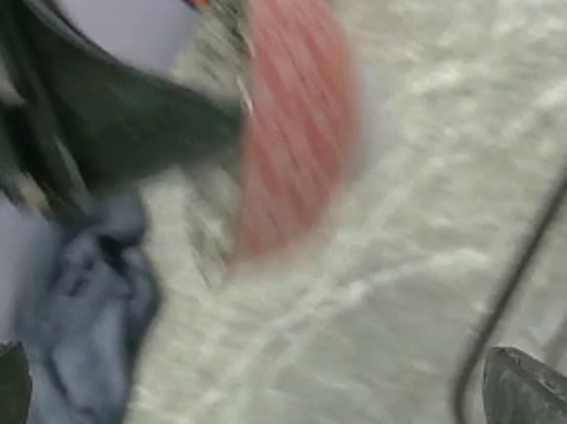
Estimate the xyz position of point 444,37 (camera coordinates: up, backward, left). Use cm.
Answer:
(11.9, -55.8, -11.0)

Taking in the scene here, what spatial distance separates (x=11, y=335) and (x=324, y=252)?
13.52 inches

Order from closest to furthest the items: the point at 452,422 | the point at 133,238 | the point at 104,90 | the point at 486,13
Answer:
the point at 104,90 < the point at 452,422 < the point at 486,13 < the point at 133,238

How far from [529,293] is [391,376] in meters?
0.090

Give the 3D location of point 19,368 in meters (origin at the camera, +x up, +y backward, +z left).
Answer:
(-0.029, -0.145, 0.048)

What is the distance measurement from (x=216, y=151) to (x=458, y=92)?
9.47 inches

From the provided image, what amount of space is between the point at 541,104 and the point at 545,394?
38.5 centimetres

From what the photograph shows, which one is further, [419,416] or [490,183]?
[490,183]

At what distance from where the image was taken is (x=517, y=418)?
0.420 ft

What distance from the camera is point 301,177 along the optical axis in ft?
0.834

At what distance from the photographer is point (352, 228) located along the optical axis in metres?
0.530

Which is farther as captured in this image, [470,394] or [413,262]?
[413,262]

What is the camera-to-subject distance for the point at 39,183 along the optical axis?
0.319 m

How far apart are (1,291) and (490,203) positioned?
56.2 cm

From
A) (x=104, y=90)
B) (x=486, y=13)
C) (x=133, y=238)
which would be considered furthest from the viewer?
(x=133, y=238)

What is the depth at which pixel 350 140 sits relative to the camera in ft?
0.866

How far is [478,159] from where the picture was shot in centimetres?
48.4

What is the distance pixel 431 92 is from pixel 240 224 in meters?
0.316

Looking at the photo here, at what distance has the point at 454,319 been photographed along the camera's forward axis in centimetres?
43.9

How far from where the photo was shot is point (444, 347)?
0.435 meters

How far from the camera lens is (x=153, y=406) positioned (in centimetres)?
57.9

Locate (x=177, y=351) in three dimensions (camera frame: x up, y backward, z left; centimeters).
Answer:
(-10.5, -59.1, 7.9)

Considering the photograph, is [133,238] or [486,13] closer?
[486,13]
